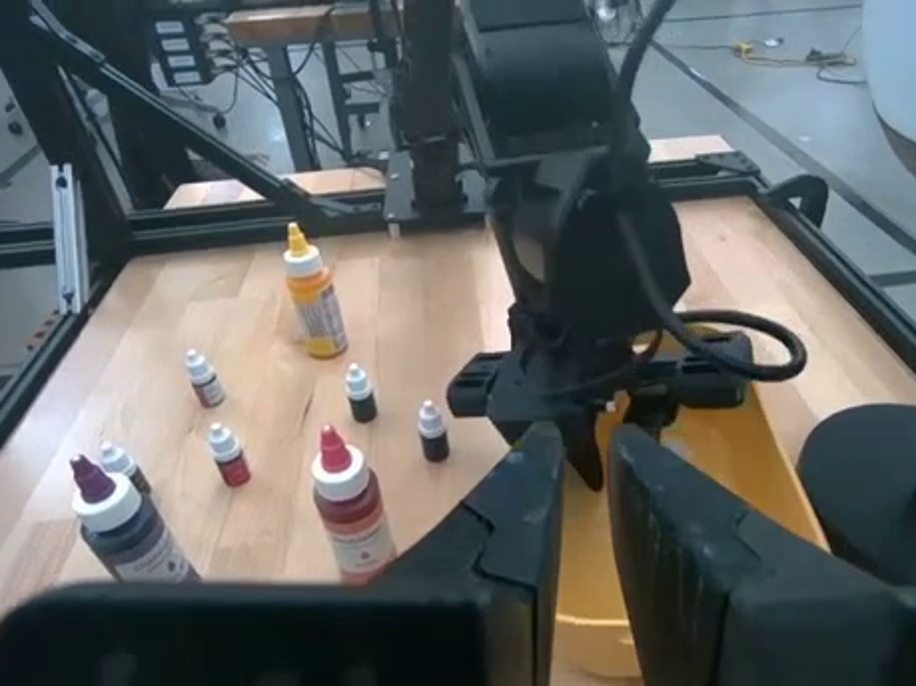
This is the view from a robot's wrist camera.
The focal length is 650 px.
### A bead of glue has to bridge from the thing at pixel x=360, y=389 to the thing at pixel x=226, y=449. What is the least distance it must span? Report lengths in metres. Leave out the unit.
0.081

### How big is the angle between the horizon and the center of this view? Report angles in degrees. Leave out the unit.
37

